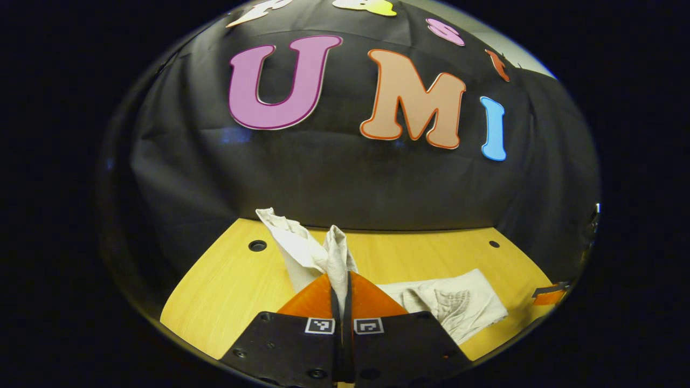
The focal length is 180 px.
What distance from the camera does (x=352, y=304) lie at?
0.086 meters

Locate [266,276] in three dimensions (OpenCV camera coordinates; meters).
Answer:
(-0.177, 0.201, 0.319)

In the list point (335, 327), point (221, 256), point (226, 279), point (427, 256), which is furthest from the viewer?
point (427, 256)

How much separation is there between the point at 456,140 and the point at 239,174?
642 mm

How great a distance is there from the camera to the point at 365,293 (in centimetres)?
10.0

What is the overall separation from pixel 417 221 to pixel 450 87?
0.518 metres

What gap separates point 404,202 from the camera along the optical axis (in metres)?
0.503

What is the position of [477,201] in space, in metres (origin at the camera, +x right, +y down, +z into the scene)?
(0.519, 0.016, 0.532)

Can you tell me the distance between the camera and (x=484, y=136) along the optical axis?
0.425 metres

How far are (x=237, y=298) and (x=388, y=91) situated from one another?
0.624 meters

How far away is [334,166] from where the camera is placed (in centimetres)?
42.3

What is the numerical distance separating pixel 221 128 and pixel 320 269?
1.444 ft

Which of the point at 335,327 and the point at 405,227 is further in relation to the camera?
the point at 405,227

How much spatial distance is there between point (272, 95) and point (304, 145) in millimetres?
166

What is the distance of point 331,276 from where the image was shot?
12.2 centimetres

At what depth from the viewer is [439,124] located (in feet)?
1.308

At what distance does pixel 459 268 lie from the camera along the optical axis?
1.221 ft

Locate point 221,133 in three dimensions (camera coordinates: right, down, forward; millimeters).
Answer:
(-318, -187, 330)

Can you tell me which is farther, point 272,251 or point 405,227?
point 405,227

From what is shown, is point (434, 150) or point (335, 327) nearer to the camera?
point (335, 327)

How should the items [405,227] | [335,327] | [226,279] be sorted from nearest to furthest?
[335,327]
[226,279]
[405,227]

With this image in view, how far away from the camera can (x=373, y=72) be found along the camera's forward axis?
0.308m

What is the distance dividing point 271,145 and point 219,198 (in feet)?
0.825
